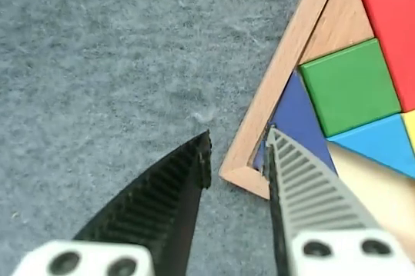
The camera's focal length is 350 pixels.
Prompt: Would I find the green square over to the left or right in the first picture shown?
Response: right

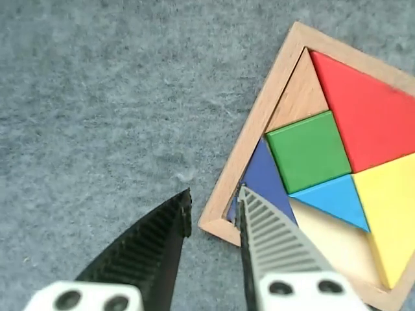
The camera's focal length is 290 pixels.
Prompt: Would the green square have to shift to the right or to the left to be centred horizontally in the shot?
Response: left

